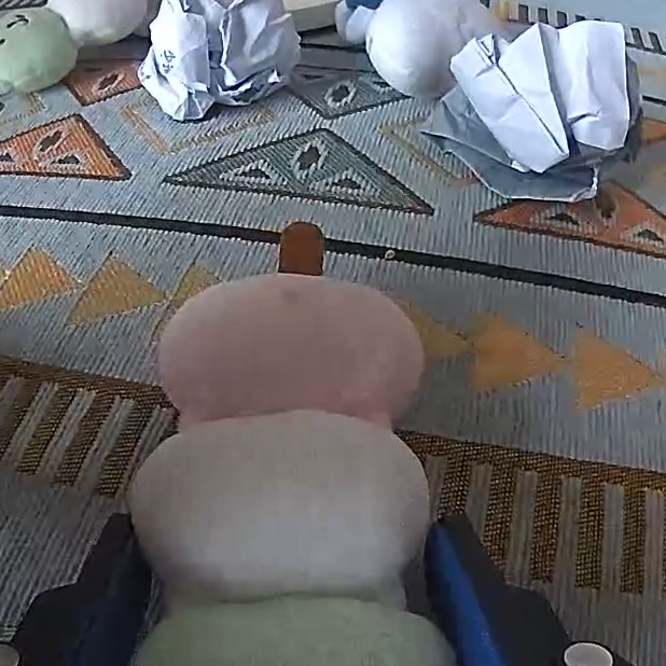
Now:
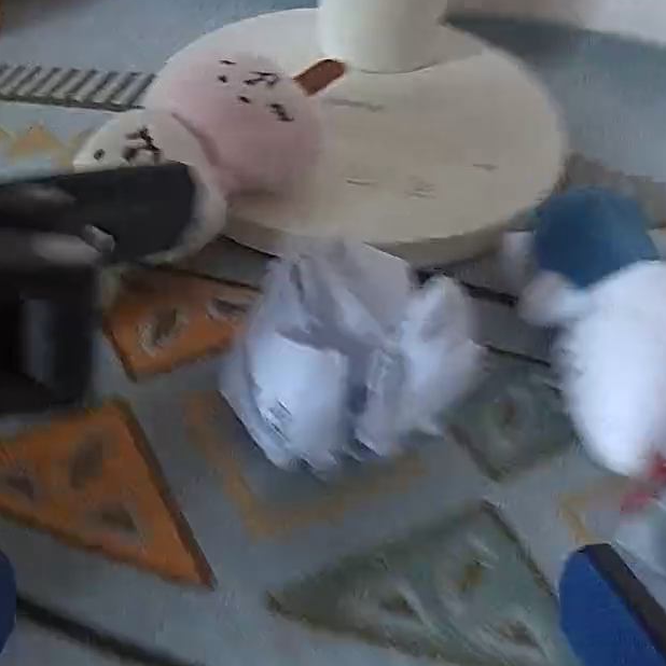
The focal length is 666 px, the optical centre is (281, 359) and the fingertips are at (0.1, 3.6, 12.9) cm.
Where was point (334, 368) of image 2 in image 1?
[199, 28]
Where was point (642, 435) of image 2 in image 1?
[416, 55]
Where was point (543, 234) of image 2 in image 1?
out of view
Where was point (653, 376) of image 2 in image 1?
[418, 24]
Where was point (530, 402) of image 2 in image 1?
[358, 87]
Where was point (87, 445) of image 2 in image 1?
[51, 134]
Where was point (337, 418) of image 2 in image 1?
[207, 64]
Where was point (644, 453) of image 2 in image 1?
[420, 65]
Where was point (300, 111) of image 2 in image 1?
out of view
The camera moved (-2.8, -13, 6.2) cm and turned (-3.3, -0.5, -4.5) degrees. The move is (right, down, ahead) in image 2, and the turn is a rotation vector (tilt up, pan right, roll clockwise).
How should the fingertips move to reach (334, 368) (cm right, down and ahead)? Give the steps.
Match in image 1: (199, 28)
Lens distortion: too large to triangulate
Depth ≈ 13.6 cm
Right of the camera = (x − centre x) × depth / focal length = (334 − 281) × 13.6 / 666 = 1.1 cm
Down from the camera = (y − centre y) × depth / focal length = (368 − 359) × 13.6 / 666 = 0.2 cm
From the fingertips = (right, down, depth) − fingertips = (1.1, 0.2, 13.6) − (0.1, 3.6, 12.9) = (1.0, -3.4, 0.7) cm
Would closing now pinch that exact spot? no
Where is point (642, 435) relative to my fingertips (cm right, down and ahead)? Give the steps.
Match in image 1: (416, 55)
Lens distortion: too large to triangulate
Depth ≈ 14.2 cm
Right of the camera ≈ 8.6 cm
Down from the camera ≈ 1.8 cm
From the fingertips = (right, down, depth) − fingertips = (8.6, 1.8, 14.2) − (0.1, 3.6, 12.9) = (8.5, -1.8, 1.3) cm
Would closing now pinch that exact spot? no
